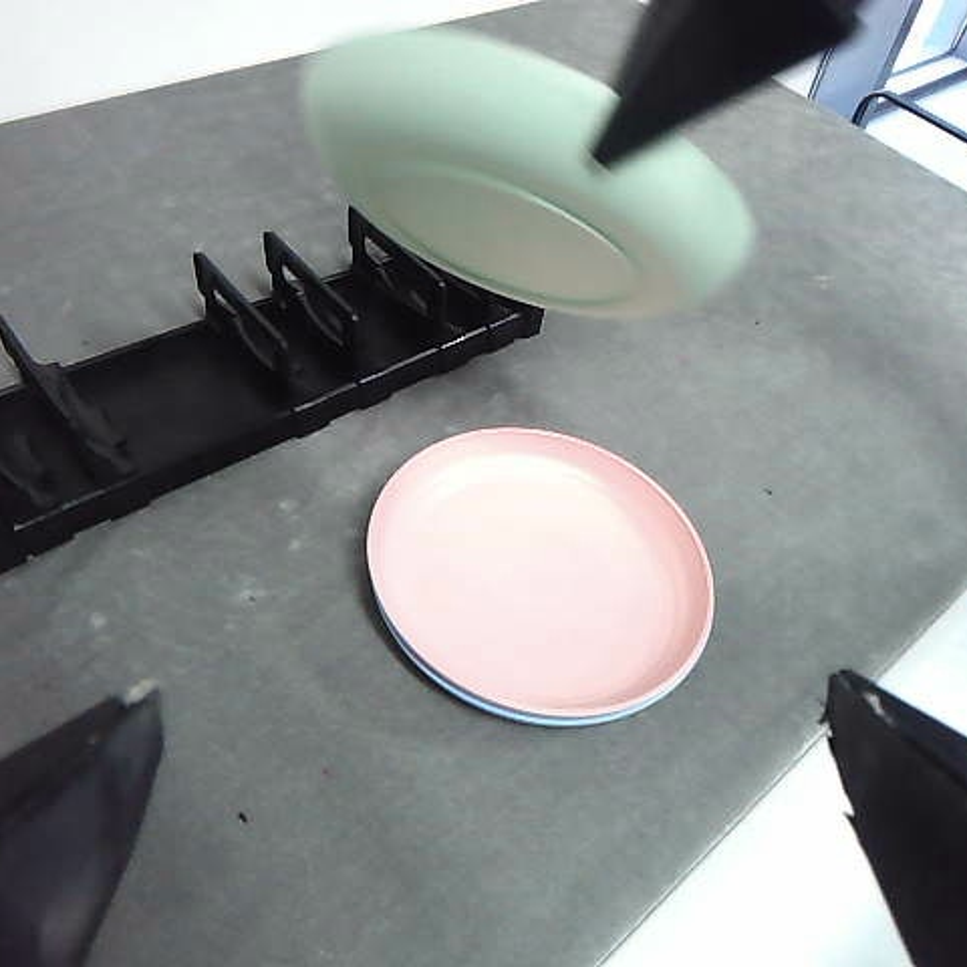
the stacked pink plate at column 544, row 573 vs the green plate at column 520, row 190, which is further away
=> The more distant is the stacked pink plate.
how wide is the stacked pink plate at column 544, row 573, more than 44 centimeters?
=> No
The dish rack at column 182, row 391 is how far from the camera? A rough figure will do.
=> The camera is 60 centimeters from the dish rack at column 182, row 391.
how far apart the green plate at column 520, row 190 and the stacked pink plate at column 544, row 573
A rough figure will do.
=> About 25 centimeters, straight-line.
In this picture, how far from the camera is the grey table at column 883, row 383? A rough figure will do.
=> Approximately 73 centimeters.
